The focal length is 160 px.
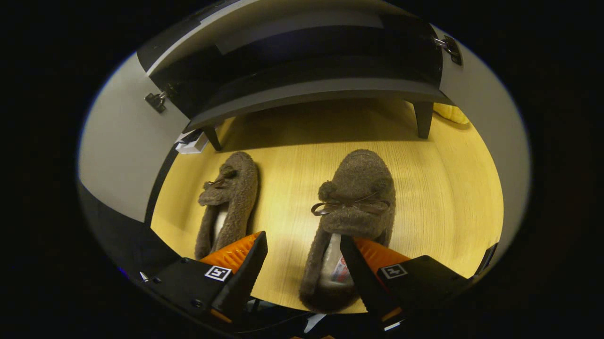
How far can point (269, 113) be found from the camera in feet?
1.135

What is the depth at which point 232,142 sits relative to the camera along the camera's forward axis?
325mm

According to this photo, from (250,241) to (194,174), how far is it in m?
0.308

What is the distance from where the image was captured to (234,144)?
31.9cm

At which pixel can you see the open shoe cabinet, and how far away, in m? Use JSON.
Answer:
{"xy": [312, 89], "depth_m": 0.161}

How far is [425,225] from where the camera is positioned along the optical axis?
0.452 ft

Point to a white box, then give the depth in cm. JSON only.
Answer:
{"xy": [190, 144], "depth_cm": 34.9}

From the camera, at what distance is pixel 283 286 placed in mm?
150

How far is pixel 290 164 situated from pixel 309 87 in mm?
140

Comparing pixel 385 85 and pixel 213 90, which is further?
pixel 213 90

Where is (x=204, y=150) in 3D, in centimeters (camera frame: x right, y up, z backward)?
(-27.1, 7.0, -35.1)

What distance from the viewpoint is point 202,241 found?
14.9 cm

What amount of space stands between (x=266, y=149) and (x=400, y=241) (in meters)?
0.283

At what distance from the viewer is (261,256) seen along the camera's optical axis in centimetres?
11.8

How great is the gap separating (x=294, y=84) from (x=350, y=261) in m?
0.247

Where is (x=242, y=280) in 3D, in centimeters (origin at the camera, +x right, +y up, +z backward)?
(-3.8, -7.8, -6.7)

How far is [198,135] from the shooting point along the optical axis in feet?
1.165

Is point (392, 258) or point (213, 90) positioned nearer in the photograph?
point (392, 258)

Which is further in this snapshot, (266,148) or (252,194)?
(266,148)
